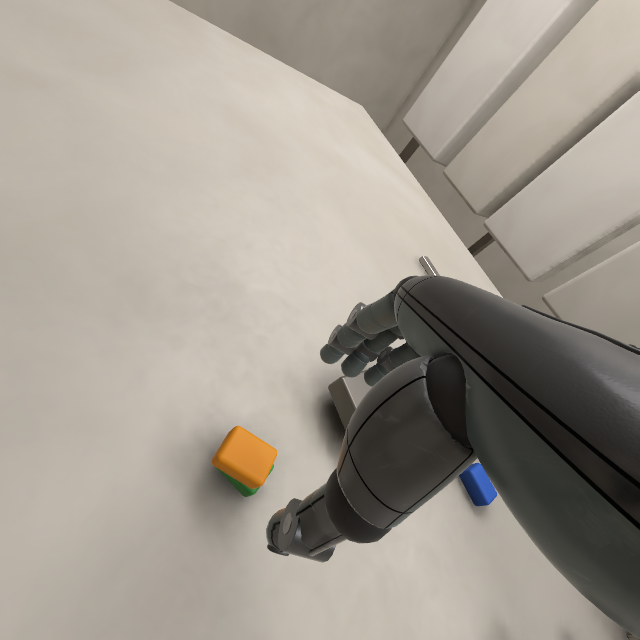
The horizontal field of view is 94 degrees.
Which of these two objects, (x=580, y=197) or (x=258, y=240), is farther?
(x=580, y=197)

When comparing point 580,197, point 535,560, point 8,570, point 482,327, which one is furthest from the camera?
point 580,197

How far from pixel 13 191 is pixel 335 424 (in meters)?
0.471

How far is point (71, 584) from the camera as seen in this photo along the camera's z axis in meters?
0.212

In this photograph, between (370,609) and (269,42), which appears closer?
(370,609)

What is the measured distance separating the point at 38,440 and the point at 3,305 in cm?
13.5

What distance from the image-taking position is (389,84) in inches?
122.02

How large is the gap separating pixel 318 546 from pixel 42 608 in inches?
8.99

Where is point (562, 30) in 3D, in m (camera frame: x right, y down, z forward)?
(0.944, -1.127, 1.158)

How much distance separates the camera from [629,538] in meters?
0.044

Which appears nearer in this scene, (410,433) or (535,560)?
(410,433)

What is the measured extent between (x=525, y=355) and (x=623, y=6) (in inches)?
65.37

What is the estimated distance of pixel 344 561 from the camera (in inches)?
12.30

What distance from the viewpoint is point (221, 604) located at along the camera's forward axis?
24.7 cm

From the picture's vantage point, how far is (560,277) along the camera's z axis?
7.812 feet

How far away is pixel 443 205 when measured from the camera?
3.077 m

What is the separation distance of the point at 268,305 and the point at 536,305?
2.823 metres

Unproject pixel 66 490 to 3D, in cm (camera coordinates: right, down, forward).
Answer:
(-20.1, 13.5, 23.6)

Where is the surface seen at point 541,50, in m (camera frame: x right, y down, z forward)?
(0.893, -1.086, 1.199)

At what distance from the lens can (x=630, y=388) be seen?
2.07 inches

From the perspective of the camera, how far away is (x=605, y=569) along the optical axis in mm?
47

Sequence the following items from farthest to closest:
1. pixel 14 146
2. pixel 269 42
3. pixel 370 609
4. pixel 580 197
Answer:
pixel 269 42 → pixel 580 197 → pixel 14 146 → pixel 370 609

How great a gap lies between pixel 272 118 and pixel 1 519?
911 millimetres
